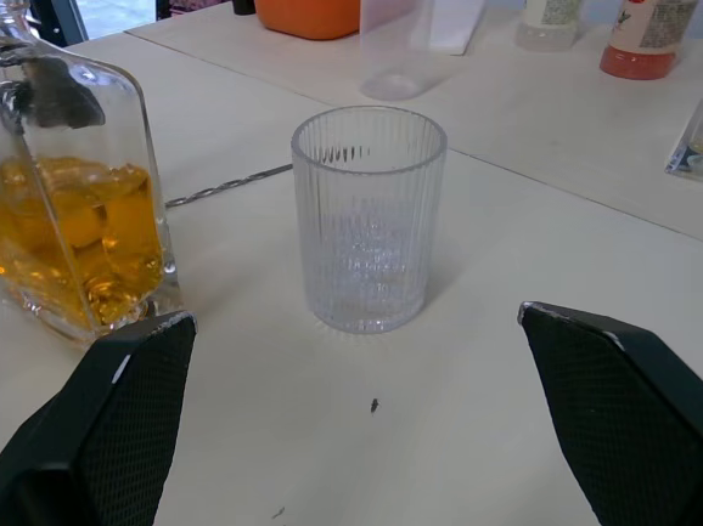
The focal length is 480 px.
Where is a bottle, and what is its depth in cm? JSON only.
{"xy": [650, 27], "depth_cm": 43.1}
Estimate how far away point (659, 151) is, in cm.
36.5
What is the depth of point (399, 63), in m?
0.443
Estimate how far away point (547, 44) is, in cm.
52.6
